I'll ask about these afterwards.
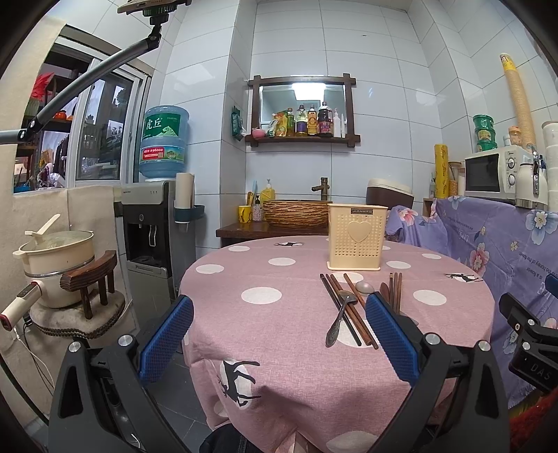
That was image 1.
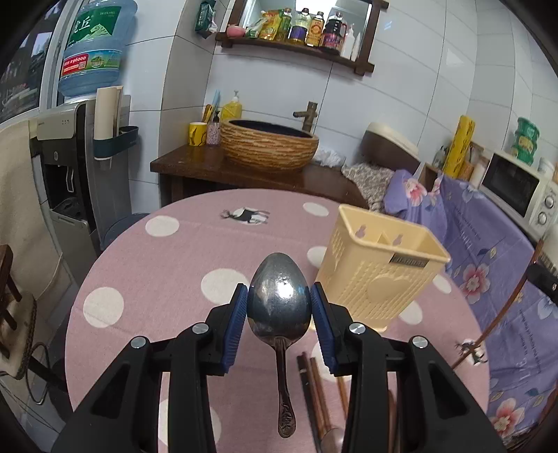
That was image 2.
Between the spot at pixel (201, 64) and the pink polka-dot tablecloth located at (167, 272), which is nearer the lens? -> the pink polka-dot tablecloth located at (167, 272)
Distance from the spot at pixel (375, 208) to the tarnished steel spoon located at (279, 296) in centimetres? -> approx. 69.7 centimeters
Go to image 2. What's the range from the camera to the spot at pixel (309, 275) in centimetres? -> approx. 35.3 centimeters
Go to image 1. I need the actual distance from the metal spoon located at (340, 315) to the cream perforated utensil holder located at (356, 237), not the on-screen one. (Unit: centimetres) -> approx. 23.8 centimeters
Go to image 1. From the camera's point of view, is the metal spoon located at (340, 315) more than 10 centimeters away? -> yep
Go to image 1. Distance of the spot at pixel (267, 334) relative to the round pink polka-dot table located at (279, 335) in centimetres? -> approx. 1.6 centimeters
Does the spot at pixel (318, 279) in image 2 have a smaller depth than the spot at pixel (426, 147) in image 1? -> yep
